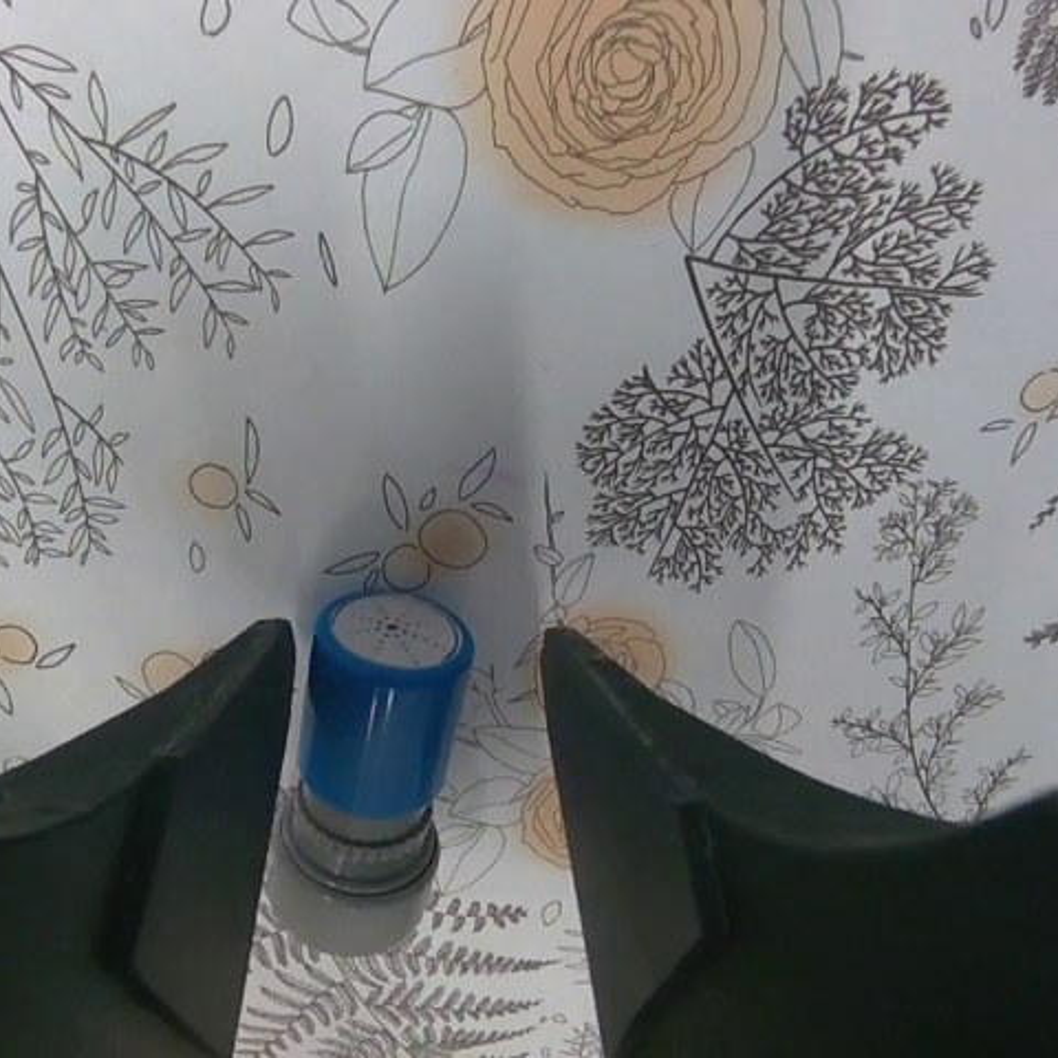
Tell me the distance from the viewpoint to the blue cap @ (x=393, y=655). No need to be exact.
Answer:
14 cm
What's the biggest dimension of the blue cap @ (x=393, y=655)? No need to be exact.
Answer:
4 cm
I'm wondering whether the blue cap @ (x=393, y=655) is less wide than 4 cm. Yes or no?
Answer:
yes
